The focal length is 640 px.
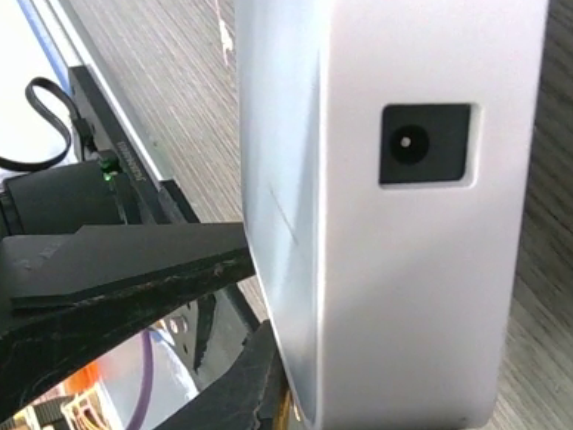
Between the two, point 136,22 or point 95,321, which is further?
point 136,22

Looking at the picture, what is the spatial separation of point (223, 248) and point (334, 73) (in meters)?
0.094

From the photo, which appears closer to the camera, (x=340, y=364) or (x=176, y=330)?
(x=340, y=364)

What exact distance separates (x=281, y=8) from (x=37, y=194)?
0.285 meters

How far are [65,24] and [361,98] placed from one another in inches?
16.26

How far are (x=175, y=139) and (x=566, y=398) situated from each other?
0.219 metres

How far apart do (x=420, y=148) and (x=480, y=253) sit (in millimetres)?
14

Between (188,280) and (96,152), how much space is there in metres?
0.278

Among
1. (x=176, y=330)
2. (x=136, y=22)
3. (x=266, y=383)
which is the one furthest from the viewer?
(x=176, y=330)

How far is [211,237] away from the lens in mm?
162

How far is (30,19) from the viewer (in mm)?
533

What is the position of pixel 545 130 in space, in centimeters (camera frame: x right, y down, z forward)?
(4.7, -1.5, 11.4)

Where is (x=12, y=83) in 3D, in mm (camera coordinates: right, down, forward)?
(-260, -124, 636)

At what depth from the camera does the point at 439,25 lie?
0.063 metres

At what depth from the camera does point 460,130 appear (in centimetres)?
6.7

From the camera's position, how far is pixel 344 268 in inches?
2.81

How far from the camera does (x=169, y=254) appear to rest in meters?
0.151

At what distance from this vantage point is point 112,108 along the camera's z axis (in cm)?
38.4

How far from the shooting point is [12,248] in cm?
16.3

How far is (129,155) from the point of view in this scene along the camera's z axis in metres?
0.361

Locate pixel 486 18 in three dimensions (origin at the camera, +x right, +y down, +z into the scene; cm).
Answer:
(2.0, -1.9, 6.3)

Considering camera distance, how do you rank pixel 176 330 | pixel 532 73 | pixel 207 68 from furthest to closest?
pixel 176 330
pixel 207 68
pixel 532 73

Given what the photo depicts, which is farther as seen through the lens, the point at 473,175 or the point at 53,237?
the point at 53,237
